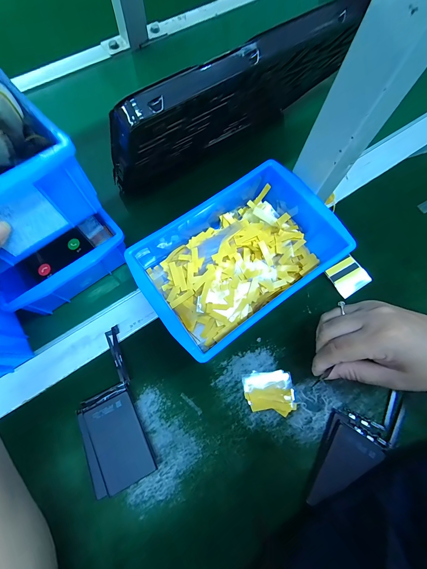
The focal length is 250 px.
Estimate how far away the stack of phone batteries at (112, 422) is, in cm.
25.1
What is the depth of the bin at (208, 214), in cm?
27.7
